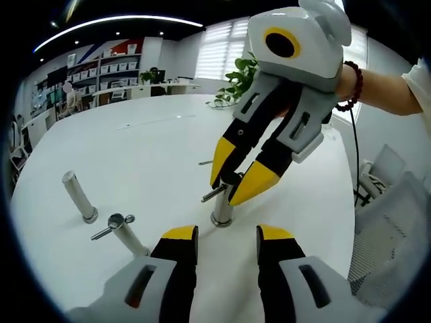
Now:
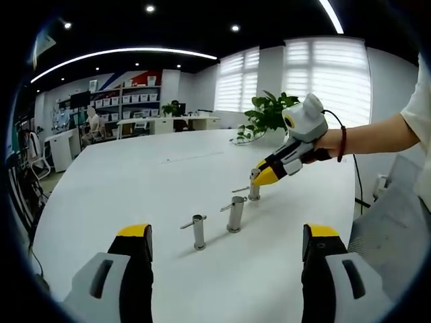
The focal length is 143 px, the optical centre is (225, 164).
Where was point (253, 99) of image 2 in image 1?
[236, 60]
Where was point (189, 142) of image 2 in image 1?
[160, 105]
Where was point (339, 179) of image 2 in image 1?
[332, 157]
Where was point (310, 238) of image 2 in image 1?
on the gripper
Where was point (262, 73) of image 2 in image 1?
[250, 42]
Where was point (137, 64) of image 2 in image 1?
[117, 33]
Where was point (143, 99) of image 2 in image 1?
[121, 68]
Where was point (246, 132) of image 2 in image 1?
[225, 95]
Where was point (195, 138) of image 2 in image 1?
[167, 102]
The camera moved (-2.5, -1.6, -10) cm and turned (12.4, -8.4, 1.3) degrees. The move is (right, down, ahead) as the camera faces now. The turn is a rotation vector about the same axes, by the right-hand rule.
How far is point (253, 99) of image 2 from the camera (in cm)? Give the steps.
Same point in image 1: (236, 60)
Lens distortion: too large to triangulate
Depth ≈ 88.5 cm
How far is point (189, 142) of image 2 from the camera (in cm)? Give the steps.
Same point in image 1: (160, 105)
Lens distortion: too large to triangulate
Depth ≈ 80.5 cm
